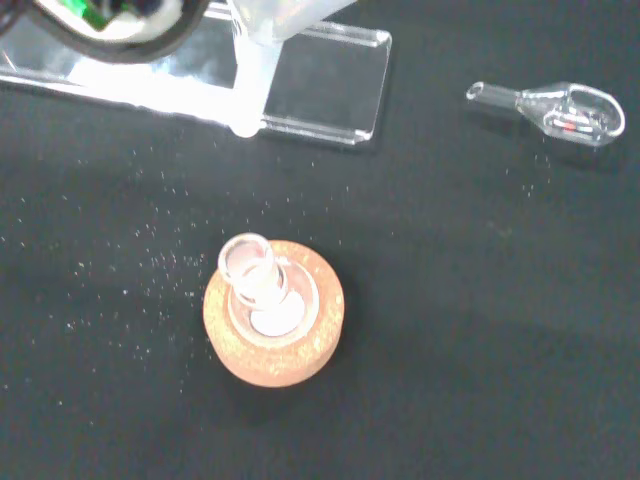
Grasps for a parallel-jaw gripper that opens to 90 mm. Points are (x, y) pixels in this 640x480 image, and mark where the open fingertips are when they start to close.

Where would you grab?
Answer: [[201, 270], [271, 235]]

